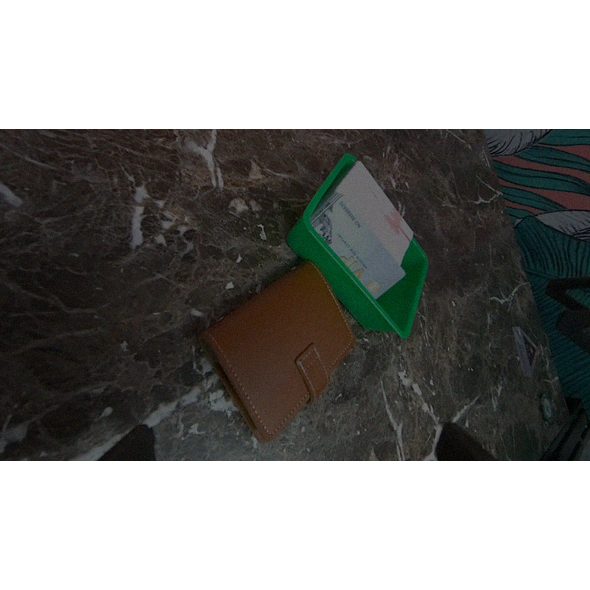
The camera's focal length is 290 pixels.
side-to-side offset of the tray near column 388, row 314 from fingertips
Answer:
Something like 8.7 cm to the right.
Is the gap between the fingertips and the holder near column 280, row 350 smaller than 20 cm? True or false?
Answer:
True.
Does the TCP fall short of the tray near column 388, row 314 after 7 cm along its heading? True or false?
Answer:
True.
